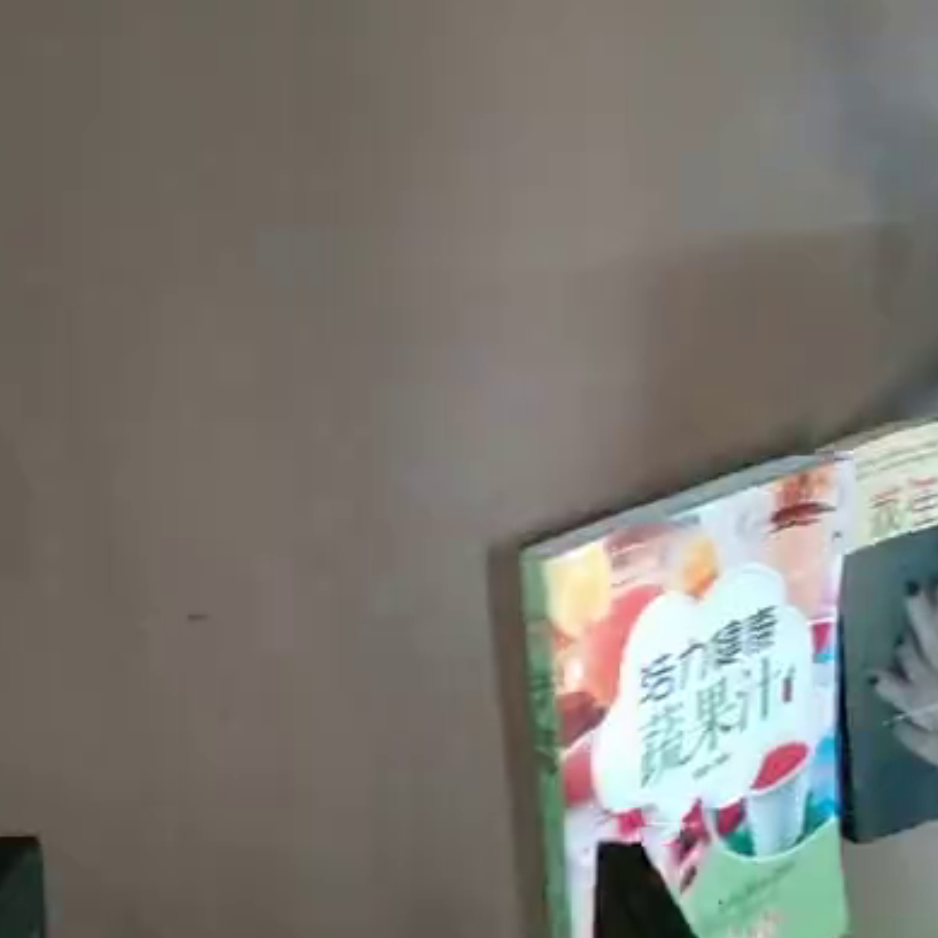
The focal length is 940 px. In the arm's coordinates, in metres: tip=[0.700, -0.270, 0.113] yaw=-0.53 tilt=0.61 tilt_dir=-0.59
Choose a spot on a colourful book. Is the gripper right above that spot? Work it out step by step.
Colourful book: at (686, 611)
Where the gripper would land: (106, 687)
Offset right in the image: about 0.224 m
Offset up in the image: about -0.007 m, after correcting for the viewing angle (in raw pixels, the point is above the landing spot)
Image right, in the arm's axes = (cos(yaw), sin(yaw)) = (cos(-0.53), sin(-0.53)) = (0.863, -0.506)
Image up, in the arm's axes = (-sin(yaw), cos(yaw)) = (0.506, 0.863)
Move = offset right * image right + offset up * image up = 0.224 * (0.863, -0.506) + (-0.007) * (0.506, 0.863) = (0.190, -0.119) m
Target = tip + move = (0.700, -0.270) + (0.190, -0.119) = (0.890, -0.389) m
Length of the move = sqrt(0.190^2 + (-0.119)^2) = 0.224 m
Lined up (within 0.02 m)? 0.224 >= 0.02, so no
